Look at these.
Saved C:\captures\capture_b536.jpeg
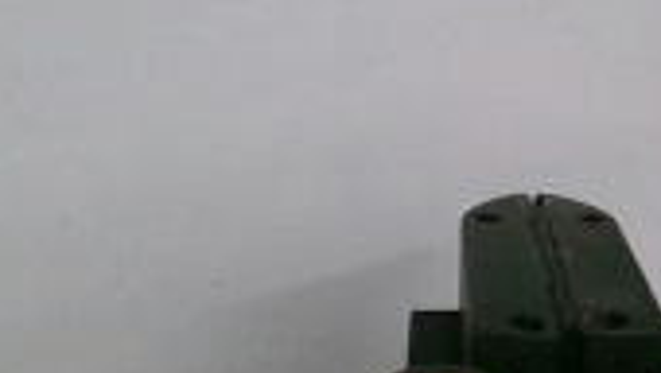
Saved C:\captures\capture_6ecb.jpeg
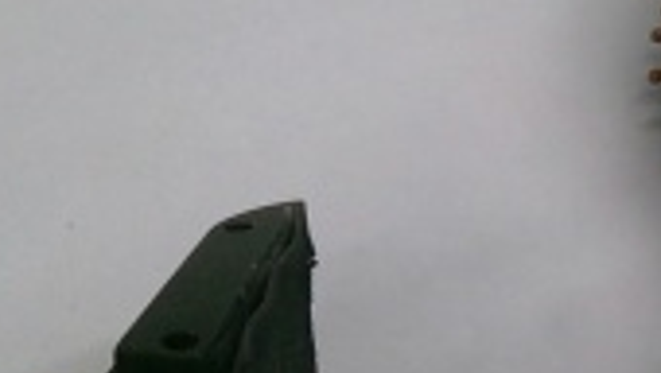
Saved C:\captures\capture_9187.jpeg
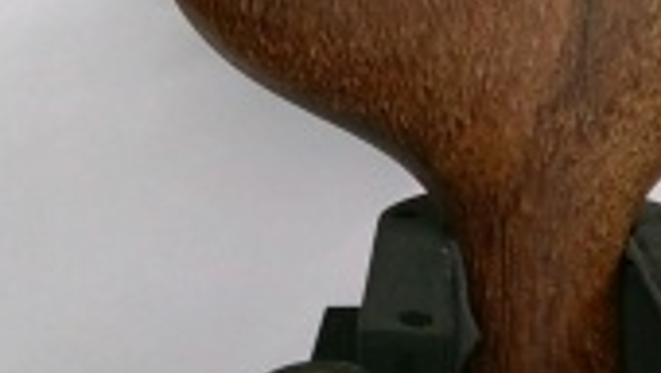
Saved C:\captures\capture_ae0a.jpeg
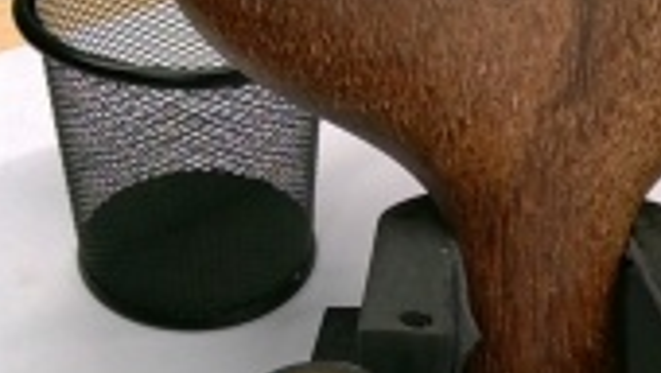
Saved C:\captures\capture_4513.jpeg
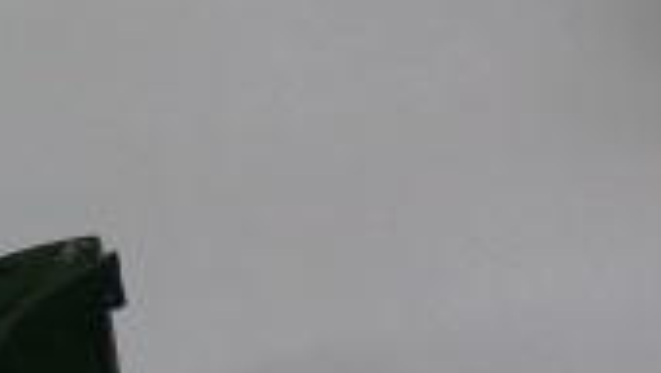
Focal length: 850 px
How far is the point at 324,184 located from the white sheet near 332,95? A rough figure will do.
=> 4cm
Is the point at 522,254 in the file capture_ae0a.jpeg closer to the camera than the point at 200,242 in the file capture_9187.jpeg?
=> Yes
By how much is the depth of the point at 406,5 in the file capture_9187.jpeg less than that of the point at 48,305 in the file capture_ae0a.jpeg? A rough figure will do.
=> 22cm
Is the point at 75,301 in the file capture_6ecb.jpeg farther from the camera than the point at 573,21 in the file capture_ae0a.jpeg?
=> Yes
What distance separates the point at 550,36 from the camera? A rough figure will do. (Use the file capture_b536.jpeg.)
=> 17cm
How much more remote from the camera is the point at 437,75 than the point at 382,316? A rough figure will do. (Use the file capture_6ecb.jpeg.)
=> 3cm
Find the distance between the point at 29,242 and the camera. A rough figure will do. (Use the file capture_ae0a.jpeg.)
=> 32cm
